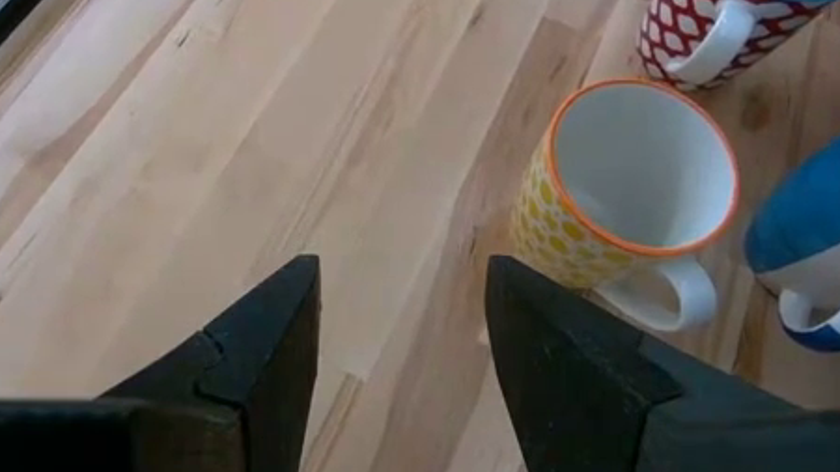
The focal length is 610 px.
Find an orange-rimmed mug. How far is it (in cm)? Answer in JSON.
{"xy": [628, 194], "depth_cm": 33.5}
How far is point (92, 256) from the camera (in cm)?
34.9
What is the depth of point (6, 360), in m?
0.324
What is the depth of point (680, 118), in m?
0.281
